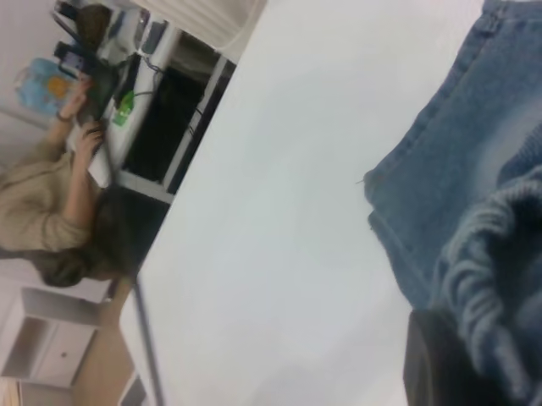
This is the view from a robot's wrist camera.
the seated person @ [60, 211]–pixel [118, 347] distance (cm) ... 125
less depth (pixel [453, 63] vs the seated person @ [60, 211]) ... pixel [453, 63]
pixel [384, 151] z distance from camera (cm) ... 46
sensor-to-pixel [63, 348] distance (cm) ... 311
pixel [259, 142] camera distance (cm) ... 64
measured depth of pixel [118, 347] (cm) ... 287
